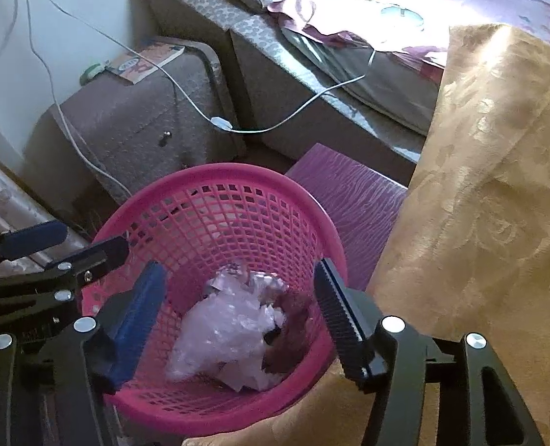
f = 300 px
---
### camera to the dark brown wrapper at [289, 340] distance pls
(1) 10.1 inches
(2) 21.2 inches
1

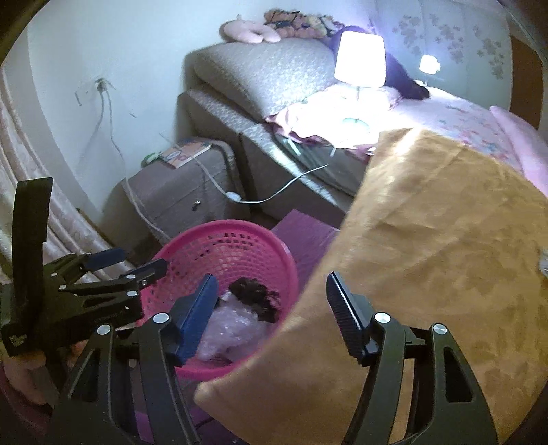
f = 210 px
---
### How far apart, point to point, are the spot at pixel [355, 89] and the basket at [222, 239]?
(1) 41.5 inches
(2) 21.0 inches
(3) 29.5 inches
1

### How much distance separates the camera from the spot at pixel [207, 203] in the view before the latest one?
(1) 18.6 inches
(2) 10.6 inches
2

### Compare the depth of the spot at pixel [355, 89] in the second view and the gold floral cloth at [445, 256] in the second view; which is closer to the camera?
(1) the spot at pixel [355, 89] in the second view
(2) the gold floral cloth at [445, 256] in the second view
2

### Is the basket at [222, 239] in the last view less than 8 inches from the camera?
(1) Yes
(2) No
2

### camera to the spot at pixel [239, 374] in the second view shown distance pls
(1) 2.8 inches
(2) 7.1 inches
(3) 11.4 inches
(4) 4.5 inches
4

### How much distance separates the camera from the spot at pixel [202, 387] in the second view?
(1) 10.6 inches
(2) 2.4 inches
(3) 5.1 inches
3

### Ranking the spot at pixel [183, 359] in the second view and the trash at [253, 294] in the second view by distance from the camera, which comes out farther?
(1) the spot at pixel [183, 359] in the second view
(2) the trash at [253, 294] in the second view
2

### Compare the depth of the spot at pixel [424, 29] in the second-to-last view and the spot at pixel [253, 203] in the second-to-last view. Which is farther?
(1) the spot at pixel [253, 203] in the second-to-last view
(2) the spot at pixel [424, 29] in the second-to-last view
2

